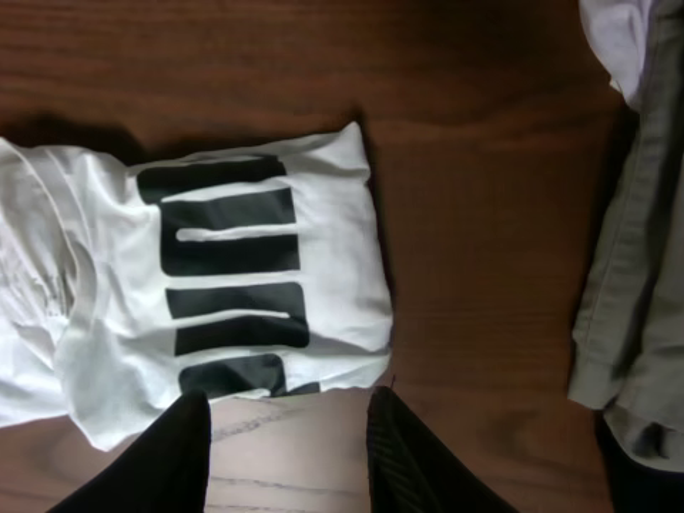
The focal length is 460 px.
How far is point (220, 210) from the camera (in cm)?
27.3
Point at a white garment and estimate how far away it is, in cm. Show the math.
Pixel: (148, 289)
Opposite edges: (98, 154), (118, 442)
Size in pixels = sqrt((118 - 98)**2 + (442 - 154)**2) = 289 px
True size ~ 17.4 cm
Depth = focal length * true size / size in pixels = 460 * 17.4 / 289 = 27.7 cm
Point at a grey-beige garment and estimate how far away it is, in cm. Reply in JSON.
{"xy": [661, 321], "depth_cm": 26.3}
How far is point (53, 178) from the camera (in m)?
0.279
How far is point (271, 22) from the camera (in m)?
0.290
